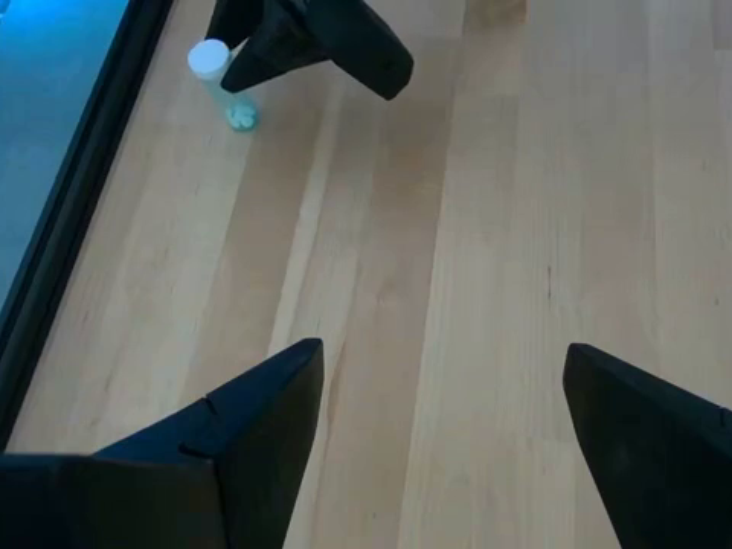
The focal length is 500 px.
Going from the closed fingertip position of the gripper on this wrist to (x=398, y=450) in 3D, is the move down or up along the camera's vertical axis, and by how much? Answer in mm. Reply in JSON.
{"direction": "down", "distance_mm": 81}

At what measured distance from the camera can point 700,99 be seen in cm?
33.7

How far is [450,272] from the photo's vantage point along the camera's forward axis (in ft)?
1.035

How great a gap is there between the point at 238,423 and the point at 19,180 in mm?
1710

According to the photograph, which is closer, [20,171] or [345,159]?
[345,159]

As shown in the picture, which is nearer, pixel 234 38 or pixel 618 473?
pixel 618 473

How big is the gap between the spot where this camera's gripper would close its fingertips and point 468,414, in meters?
0.191

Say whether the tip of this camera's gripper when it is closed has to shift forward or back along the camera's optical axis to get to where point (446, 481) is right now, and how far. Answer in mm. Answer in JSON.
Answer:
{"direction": "forward", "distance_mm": 165}

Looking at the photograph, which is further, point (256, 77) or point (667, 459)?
point (256, 77)

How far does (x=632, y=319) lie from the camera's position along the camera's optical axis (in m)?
0.291

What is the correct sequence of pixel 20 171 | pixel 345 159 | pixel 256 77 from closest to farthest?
pixel 256 77 → pixel 345 159 → pixel 20 171

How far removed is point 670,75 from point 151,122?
38.8 centimetres

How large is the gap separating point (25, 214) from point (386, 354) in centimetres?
147.7

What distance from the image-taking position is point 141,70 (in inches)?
15.57

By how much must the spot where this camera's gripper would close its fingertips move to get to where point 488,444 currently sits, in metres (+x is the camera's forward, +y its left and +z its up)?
(0.169, -0.053, -0.077)

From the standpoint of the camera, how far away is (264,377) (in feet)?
0.278

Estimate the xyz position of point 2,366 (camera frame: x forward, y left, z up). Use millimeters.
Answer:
(315, 222, -57)

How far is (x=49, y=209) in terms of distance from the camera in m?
0.345

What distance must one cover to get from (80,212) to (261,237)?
0.129 meters

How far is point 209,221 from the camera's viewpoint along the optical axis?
1.143 feet

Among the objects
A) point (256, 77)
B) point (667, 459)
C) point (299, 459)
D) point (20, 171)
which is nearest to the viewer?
point (667, 459)

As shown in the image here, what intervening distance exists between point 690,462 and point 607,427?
21 millimetres

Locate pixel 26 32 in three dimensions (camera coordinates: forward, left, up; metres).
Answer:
(1.643, 1.076, 0.769)

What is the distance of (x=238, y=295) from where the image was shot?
1.074 ft

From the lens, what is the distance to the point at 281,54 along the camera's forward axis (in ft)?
0.990

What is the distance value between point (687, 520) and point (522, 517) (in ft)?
0.744

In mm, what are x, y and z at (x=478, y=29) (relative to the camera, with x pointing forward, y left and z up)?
(381, -88, 191)
